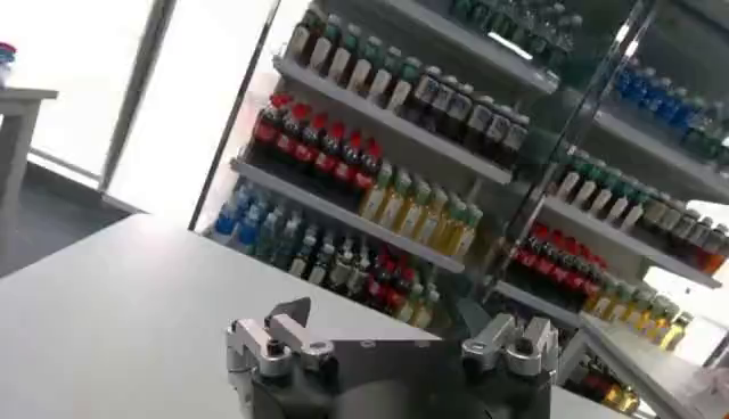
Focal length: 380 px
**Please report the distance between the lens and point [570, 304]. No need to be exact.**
Estimated at 145 centimetres.

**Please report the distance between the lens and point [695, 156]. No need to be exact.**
Estimated at 141 centimetres.

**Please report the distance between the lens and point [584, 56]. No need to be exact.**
Estimated at 122 centimetres.

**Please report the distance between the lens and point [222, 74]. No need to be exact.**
Estimated at 176 centimetres.

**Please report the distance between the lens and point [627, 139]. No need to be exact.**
Estimated at 134 centimetres.

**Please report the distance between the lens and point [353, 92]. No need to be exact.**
Estimated at 122 centimetres.

